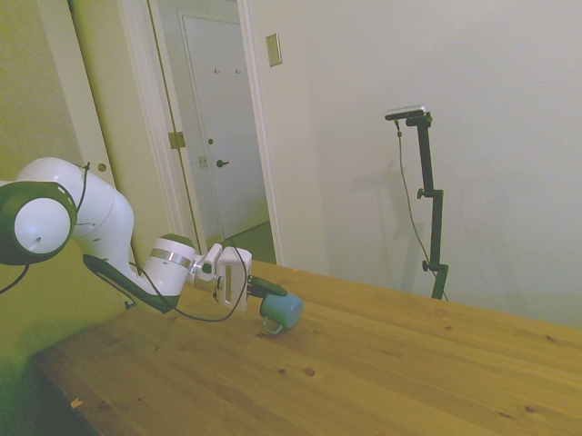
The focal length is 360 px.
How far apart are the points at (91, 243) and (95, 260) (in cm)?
3.5
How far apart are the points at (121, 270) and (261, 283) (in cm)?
33.1
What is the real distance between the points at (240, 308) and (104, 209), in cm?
45.8
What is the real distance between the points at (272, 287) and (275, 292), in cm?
1.6
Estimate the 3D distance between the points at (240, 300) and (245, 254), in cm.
14.9
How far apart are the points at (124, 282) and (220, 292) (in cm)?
28.4
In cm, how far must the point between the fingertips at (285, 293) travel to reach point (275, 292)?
2.5
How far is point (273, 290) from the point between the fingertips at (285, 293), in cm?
3.4
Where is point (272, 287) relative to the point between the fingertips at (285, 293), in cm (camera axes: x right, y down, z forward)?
-3.1, -1.8, -1.0
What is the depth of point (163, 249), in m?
0.79
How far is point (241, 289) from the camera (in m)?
0.89
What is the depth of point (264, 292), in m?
0.89
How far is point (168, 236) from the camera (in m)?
0.81
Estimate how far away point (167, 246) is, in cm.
79.5
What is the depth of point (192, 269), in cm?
86.7
